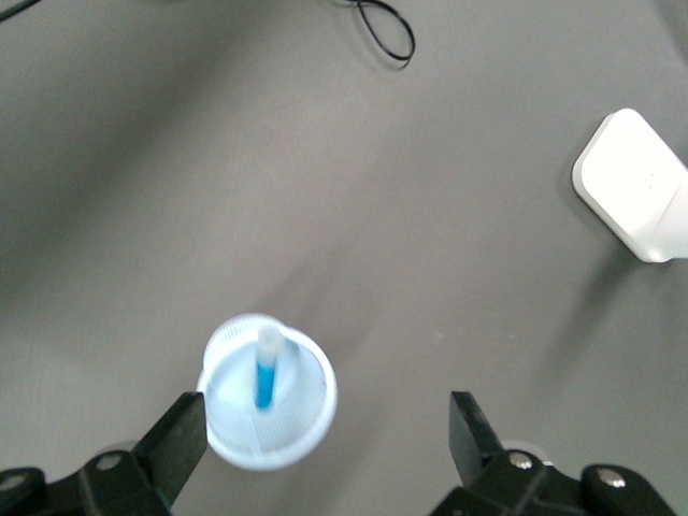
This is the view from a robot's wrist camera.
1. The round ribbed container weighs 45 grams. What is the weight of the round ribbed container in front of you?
45 grams
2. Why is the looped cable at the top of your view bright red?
The looped cable at the top is black, not red.
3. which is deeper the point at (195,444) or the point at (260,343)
The point at (260,343).
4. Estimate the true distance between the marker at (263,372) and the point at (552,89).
42.6cm.
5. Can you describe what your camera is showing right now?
I see a grey surface with a round, ribbed container holding a blue-and-clear stick-like item, a white object with rounded corners at the right, a dark cable at the top, and my two black gripper fingers at the bottom.
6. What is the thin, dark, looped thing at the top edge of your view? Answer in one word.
Cable
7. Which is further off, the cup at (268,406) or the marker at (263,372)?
The cup.
